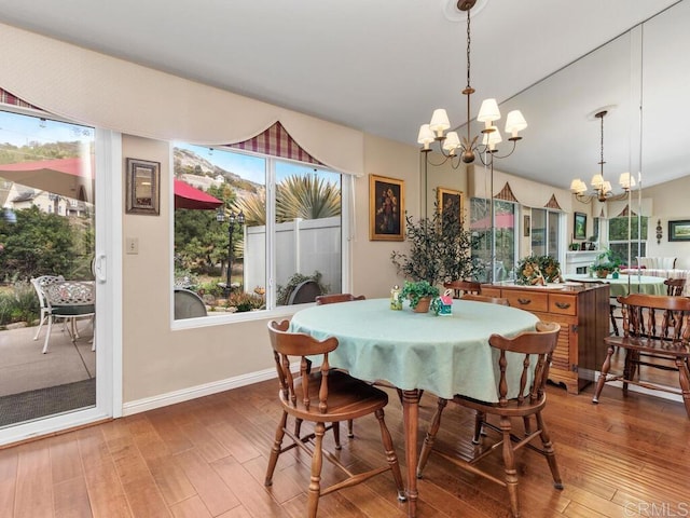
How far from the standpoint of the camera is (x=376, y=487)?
177cm

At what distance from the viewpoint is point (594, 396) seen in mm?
2750

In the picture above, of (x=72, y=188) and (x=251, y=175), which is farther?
(x=251, y=175)

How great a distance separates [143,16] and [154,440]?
8.52ft

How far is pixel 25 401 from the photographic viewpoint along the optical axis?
2295 millimetres

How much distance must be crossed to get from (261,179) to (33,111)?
160cm

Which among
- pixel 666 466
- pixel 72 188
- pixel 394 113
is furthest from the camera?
pixel 394 113

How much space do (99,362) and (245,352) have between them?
1.06 metres

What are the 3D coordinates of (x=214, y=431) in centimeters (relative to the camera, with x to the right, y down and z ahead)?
(-85, 112, 232)

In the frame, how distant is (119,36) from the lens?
2279mm

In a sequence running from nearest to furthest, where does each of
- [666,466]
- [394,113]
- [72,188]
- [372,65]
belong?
[666,466]
[72,188]
[372,65]
[394,113]

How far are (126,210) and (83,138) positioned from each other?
0.55 metres

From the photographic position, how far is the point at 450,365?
4.96ft

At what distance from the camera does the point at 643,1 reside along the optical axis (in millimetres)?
2656

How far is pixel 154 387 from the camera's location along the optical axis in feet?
8.73

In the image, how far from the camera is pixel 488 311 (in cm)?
221

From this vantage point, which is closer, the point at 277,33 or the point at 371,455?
the point at 371,455

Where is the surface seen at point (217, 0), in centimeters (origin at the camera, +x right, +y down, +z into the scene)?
(-77, -155, 215)

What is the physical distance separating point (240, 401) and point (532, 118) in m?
3.82

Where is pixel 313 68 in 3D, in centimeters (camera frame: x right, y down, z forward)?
(-26, -153, 288)

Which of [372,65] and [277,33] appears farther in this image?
[372,65]

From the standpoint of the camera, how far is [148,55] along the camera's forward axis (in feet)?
8.12

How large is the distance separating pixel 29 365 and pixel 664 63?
202 inches
